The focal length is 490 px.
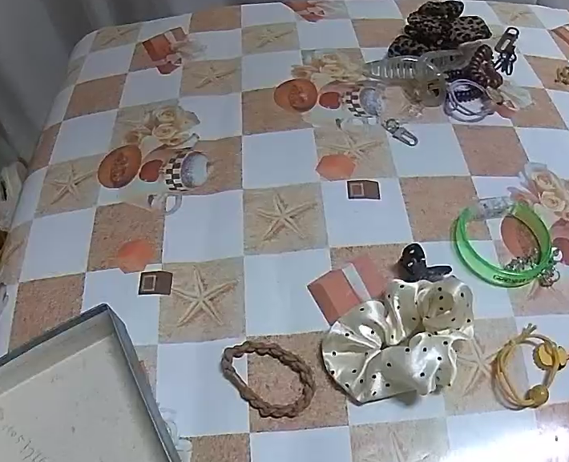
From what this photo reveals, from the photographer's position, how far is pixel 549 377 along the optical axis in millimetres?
298

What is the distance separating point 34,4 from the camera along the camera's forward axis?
72.3 cm

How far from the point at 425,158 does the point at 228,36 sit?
28.5 cm

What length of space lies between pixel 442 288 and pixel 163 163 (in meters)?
0.265

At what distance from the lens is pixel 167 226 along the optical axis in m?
0.392

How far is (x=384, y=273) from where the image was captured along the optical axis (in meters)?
0.354

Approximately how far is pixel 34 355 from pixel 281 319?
0.178 meters

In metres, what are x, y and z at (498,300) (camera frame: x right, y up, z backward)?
(0.156, -0.044, -0.336)

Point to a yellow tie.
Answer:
(526,367)

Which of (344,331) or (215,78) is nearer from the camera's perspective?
(344,331)

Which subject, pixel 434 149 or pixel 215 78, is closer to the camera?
pixel 434 149

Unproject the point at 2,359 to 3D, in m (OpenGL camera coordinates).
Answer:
(-0.198, -0.079, -0.298)

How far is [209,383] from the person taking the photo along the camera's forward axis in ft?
1.030

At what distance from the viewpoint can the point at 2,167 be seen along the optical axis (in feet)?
3.160

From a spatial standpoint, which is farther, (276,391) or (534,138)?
(534,138)

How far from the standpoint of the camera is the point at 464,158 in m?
0.418

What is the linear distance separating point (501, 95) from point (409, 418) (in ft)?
1.126

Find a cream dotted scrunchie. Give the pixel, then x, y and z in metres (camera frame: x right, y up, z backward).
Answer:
(393, 339), at (0.071, -0.068, -0.308)

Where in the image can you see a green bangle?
[502,243]

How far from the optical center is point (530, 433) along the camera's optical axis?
0.911 feet

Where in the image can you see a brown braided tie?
(269, 377)
